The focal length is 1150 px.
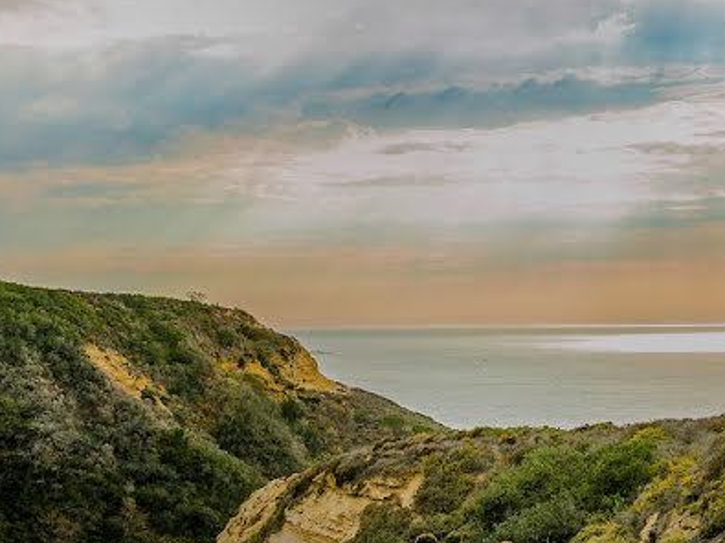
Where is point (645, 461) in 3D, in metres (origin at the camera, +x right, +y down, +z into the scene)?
(9.80, 6.59, 39.05)

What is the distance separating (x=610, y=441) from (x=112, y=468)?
46042mm

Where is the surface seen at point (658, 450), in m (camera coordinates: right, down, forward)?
(10.62, 6.44, 40.44)

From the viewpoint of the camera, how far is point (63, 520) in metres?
76.2

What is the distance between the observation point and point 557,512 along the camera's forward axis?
121ft

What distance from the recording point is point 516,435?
5219 centimetres

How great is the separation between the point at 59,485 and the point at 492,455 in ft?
127

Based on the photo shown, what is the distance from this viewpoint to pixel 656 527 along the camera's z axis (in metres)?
24.7

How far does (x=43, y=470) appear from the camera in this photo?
255 feet

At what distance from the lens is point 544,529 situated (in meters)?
36.6

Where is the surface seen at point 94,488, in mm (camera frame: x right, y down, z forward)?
(-17775, 14660, 79583)

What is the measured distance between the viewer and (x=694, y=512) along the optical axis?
2244 centimetres

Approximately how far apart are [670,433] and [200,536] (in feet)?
151

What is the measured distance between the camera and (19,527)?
73871 millimetres

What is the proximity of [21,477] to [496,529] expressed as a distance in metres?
46.2

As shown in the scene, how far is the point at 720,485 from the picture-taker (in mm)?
22019

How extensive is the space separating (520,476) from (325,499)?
1306 cm
